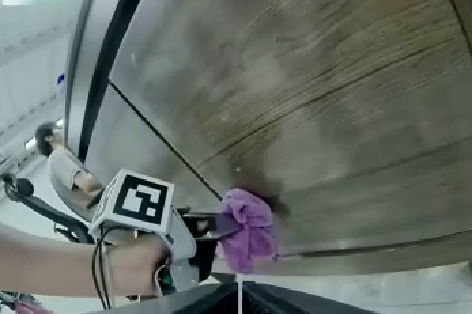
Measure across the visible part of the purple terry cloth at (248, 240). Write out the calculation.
True size ≈ 12.0 cm
Edge pixels: (248, 192), (248, 272)
Size in pixels = 272 − 192 = 80 px
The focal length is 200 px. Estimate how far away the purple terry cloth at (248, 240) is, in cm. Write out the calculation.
Distance from the camera = focal length × true size ÷ size in pixels = 200 × 12.0 ÷ 80 = 30.0 cm
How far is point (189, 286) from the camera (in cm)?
21.9
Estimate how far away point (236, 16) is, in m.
0.157
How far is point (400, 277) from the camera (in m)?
0.374
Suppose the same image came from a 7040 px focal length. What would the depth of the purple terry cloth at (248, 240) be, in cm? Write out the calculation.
Distance from the camera = focal length × true size ÷ size in pixels = 7040 × 12.0 ÷ 80 = 1056.0 cm
